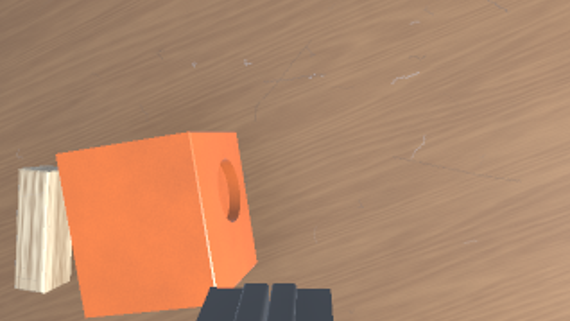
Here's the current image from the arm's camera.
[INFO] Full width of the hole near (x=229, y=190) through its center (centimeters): 2.7
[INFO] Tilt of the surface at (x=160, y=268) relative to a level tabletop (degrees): 0
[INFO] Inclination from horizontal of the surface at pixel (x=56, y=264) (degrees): 90
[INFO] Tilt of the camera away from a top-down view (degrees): 12
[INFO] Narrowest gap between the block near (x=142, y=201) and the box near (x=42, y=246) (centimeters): 3.1
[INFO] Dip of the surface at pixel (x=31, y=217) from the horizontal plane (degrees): 0
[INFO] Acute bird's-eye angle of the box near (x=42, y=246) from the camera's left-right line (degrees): 85
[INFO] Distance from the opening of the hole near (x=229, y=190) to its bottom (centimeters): 0.5
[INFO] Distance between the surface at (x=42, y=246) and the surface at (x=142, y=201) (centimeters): 8.2
